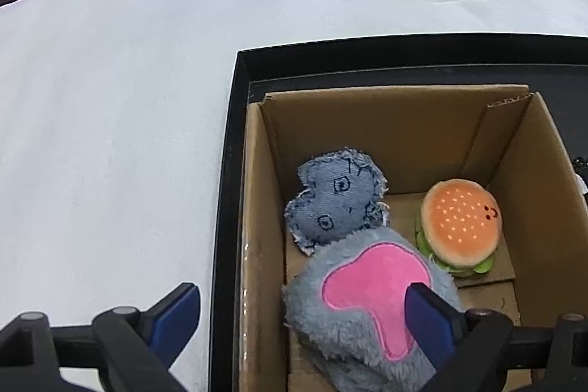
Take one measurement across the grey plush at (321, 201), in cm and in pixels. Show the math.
Physical size ≈ 6.1 cm
Endpoints: (284, 216), (384, 178)
Size in the image = √((384 − 284)² + (216 − 178)²) = 107 px
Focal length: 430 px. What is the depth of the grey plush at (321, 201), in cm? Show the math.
Depth = focal length × physical size / size in the image = 430 × 6.1 / 107 = 24.5 cm
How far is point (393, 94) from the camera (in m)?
0.204
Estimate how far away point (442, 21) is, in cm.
39.6
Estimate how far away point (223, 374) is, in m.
0.218
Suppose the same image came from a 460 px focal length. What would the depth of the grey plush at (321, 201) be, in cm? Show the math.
Depth = focal length × physical size / size in the image = 460 × 6.1 / 107 = 26.2 cm
